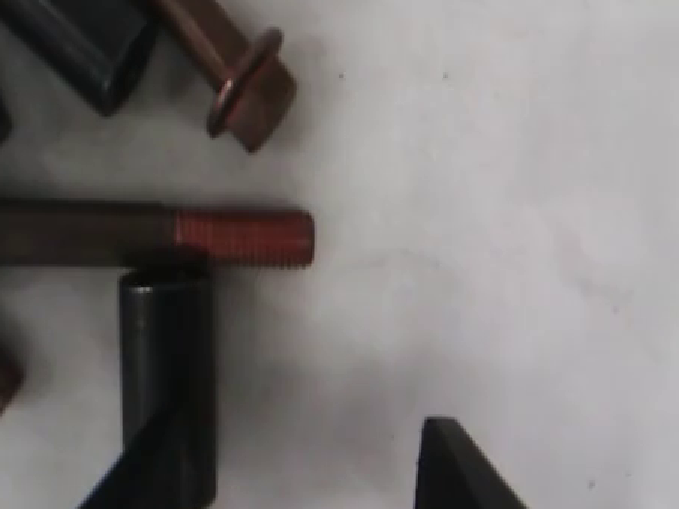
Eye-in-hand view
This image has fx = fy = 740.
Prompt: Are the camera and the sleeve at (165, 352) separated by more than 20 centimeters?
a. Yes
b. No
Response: b

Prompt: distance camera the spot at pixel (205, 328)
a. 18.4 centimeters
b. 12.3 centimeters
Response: b

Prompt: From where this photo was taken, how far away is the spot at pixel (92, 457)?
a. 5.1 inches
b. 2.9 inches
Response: a

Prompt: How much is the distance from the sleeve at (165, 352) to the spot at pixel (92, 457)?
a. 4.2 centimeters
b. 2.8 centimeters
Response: b

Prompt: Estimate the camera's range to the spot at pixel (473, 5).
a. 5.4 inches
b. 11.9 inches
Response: a

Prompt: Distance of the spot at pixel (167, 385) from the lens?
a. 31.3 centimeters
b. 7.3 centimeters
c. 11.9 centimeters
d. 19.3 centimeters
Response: c

